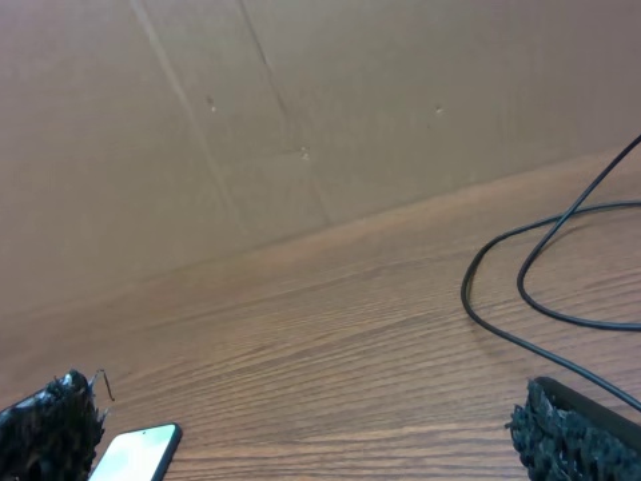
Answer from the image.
1. Out of the point at (233,215) and the point at (43,297), which one is the farther away?
point at (43,297)
2. The point at (261,341) and the point at (207,78): which is further from the camera?
point at (207,78)
3. What's the range from the camera to the point at (63,31) (m)? Just the number.
0.603
4. Find the distance between the point at (128,460) and the point at (233,215). [m] Just the number.
0.392
